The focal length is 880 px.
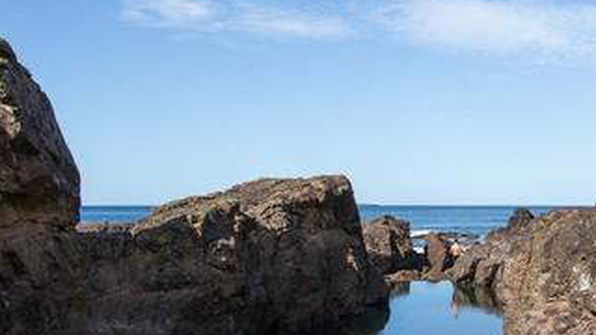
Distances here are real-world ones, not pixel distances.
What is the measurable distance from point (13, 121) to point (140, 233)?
19.6 ft

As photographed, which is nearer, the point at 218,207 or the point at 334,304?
the point at 218,207

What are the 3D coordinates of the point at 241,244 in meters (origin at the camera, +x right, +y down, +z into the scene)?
(-2.21, 3.06, 34.88)

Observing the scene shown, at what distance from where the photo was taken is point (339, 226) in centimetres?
4458

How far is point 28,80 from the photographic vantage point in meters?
27.7

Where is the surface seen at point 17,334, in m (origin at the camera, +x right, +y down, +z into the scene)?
(-7.70, 4.63, 24.89)

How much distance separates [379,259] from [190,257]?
112ft

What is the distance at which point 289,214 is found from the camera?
4046 cm

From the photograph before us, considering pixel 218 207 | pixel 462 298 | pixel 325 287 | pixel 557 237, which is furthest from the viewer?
pixel 462 298

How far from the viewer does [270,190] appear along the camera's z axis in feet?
145

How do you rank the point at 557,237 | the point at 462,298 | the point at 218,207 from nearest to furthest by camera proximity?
the point at 557,237
the point at 218,207
the point at 462,298

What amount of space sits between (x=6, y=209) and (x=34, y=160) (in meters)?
1.58

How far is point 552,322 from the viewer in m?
26.3

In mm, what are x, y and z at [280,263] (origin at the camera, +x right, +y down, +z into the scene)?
(-748, 4167, 38227)

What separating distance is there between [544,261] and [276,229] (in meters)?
13.8

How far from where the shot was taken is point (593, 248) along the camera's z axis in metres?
26.4

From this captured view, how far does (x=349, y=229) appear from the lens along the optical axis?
45613 millimetres

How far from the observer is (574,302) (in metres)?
25.6

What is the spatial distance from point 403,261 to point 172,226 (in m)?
37.1

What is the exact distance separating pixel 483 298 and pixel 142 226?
84.8 ft

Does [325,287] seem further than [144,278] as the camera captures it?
Yes

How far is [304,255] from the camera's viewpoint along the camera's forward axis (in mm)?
40057

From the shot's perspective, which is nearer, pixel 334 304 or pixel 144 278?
pixel 144 278
